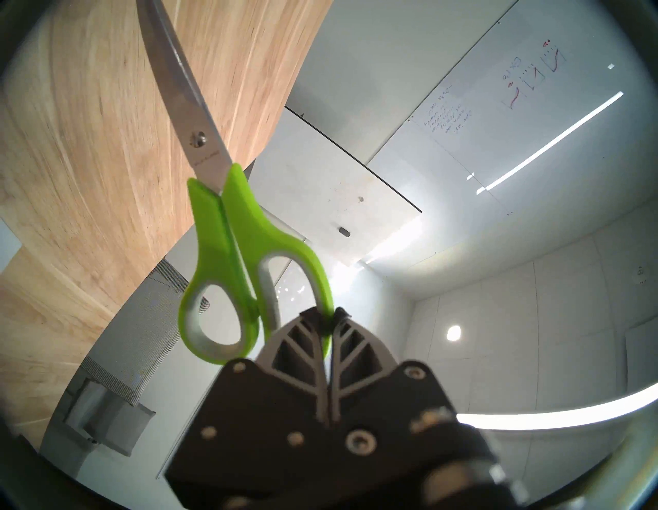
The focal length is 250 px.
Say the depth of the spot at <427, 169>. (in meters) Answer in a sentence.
Measured from the camera, the spot at <427, 169> is 2.076 m away.
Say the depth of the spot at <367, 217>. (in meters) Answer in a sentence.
Measured from the camera, the spot at <367, 217> is 2.366 m away.
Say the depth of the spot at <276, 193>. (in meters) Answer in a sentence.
Measured from the camera, the spot at <276, 193> is 2.590 m away.
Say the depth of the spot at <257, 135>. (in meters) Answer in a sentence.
Measured from the camera, the spot at <257, 135> is 0.769 m away.
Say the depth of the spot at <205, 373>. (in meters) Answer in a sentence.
Measured from the camera, the spot at <205, 373> is 1.956 m away.
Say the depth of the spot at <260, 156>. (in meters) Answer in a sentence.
Measured from the camera, the spot at <260, 156> is 2.315 m away.
